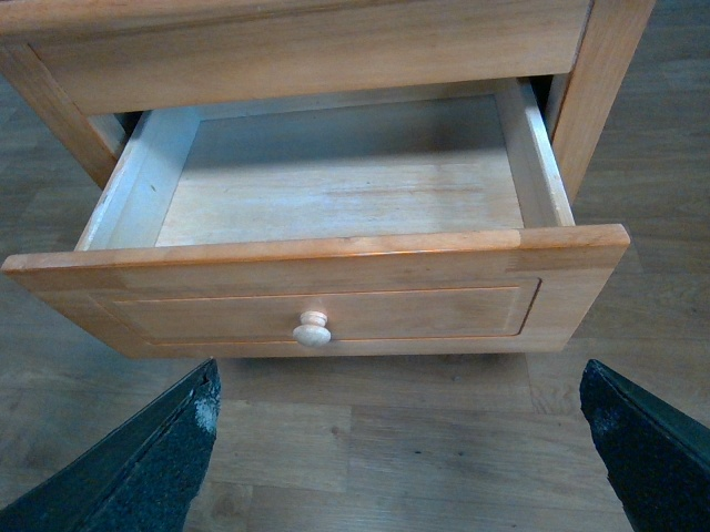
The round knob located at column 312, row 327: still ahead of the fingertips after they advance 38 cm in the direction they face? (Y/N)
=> N
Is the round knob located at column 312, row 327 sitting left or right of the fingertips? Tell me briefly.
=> Pretty sure it's left.
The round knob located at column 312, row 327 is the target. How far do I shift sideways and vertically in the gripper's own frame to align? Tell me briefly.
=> Shift 3.8 cm to the left and 11.2 cm down.
